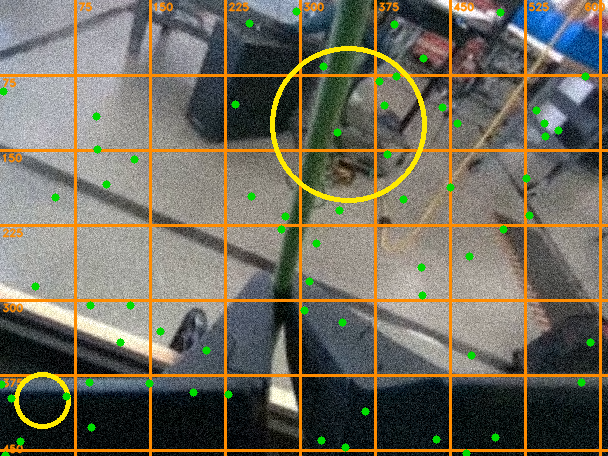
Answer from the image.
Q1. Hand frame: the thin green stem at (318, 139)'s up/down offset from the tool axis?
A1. up: 0.04 m

